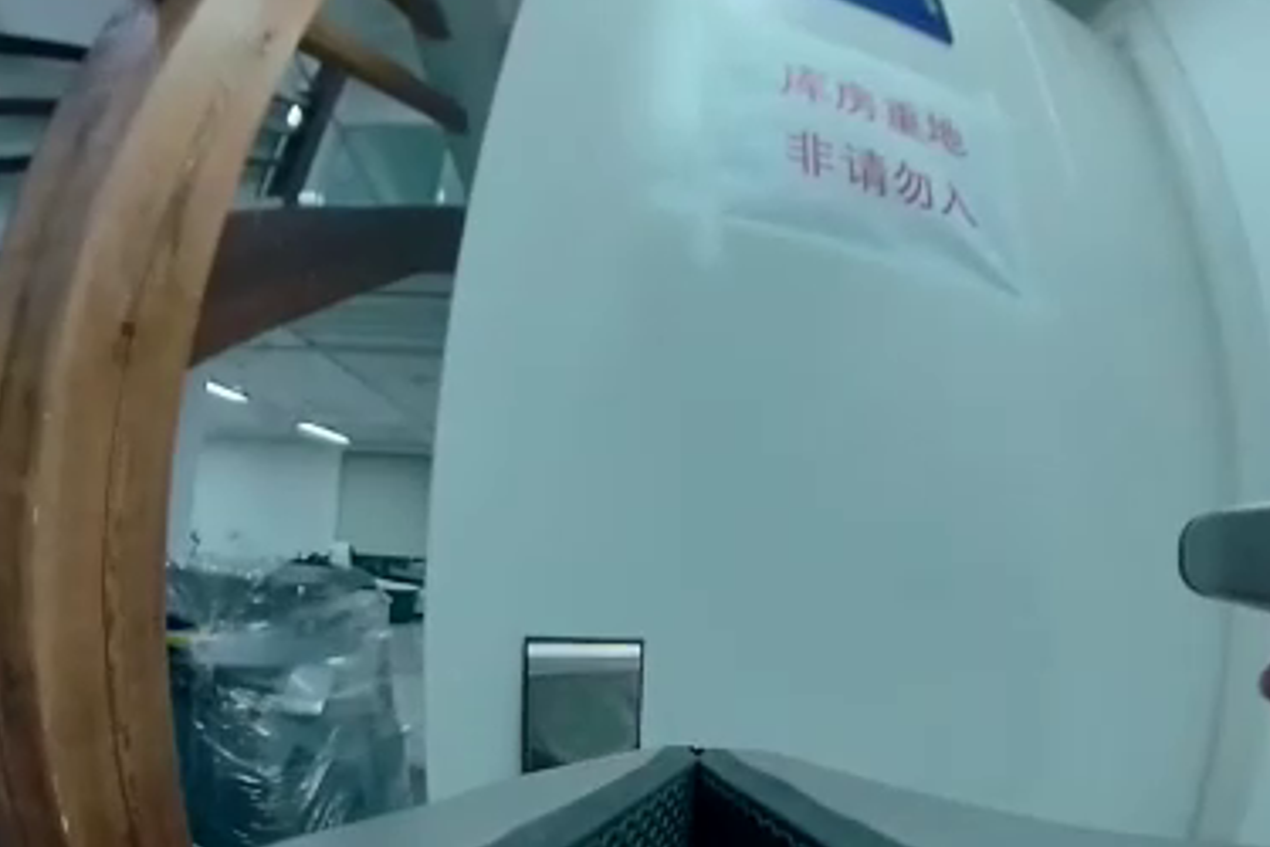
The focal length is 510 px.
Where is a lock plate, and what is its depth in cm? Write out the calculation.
Pixel: (584, 703)
Edge pixels: (523, 704), (641, 704)
Size in the image = 641 - 523 = 118 px
True size ~ 6.5 cm
Depth = focal length * true size / size in the image = 510 * 6.5 / 118 = 28.1 cm
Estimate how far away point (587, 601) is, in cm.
27.4
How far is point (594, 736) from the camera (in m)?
0.264
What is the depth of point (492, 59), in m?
0.936
